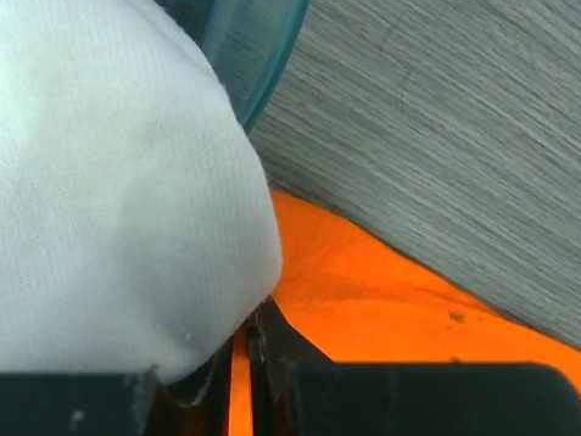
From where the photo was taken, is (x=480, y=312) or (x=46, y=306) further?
(x=480, y=312)

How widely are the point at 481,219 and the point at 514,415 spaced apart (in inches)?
6.39

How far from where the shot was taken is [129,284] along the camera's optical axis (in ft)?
0.286

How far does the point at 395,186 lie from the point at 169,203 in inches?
4.23

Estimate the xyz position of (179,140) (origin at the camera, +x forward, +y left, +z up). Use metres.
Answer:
(0.088, 0.021, 0.014)

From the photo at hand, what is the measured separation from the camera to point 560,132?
183 millimetres

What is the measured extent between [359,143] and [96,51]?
4.15 inches

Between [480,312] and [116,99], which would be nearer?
[116,99]

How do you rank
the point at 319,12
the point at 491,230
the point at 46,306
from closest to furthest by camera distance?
the point at 46,306 < the point at 319,12 < the point at 491,230

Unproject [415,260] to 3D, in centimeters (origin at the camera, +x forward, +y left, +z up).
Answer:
(18.4, -4.7, -1.6)

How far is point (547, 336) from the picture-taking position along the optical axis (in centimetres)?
19.7

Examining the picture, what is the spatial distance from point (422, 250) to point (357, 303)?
3.2 centimetres

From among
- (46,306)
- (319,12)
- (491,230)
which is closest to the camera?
(46,306)

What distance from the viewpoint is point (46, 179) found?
0.083m

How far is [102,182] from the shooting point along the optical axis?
0.281ft

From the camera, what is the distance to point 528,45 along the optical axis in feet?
0.574

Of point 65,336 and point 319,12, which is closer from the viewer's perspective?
point 65,336

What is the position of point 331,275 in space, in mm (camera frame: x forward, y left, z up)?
(175, -15, -21)

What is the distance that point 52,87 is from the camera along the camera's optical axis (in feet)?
0.272

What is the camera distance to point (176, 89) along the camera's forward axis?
88mm

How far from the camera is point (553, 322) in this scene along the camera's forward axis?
0.199m

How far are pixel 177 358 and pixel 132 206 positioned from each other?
3.0 centimetres

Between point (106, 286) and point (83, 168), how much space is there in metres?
0.022
